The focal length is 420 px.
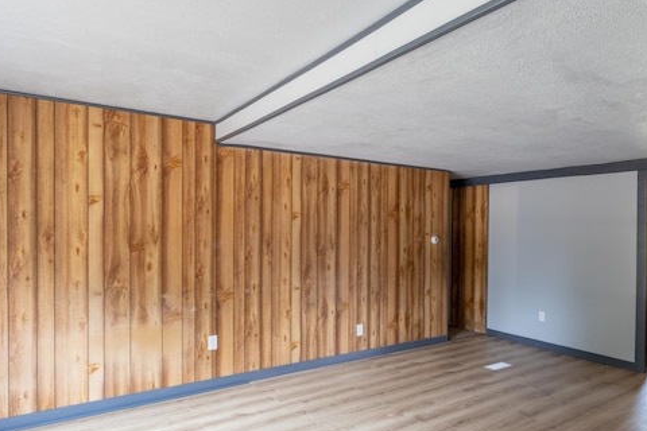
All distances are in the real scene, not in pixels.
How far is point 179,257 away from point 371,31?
248cm

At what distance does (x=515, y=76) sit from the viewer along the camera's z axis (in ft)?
6.82

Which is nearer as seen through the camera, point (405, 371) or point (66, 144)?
point (66, 144)

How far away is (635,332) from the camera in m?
4.12

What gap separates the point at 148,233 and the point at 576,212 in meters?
4.49

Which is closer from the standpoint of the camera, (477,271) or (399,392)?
(399,392)

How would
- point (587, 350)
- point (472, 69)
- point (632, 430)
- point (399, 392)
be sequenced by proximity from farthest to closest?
point (587, 350), point (399, 392), point (632, 430), point (472, 69)

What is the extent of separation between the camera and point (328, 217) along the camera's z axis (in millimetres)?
4468

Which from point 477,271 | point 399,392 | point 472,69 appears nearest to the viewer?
point 472,69

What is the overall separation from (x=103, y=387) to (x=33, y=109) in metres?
2.06

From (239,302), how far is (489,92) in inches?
107

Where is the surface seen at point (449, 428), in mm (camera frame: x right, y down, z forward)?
(907, 1535, 2890)

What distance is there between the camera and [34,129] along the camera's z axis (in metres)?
3.08

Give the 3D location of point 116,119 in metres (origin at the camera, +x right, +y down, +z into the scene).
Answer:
(-1.56, -0.72, 3.35)

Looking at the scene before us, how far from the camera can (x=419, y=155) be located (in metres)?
4.35

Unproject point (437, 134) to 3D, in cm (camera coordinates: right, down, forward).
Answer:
(92, -65, 339)

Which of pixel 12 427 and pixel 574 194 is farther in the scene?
pixel 574 194

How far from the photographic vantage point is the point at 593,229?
179 inches

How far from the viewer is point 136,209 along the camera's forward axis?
3.41 m

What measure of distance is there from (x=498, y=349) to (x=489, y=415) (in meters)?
2.02

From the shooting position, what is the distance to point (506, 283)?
5445mm

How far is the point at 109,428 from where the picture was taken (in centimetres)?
297

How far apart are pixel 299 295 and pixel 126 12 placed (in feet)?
9.78
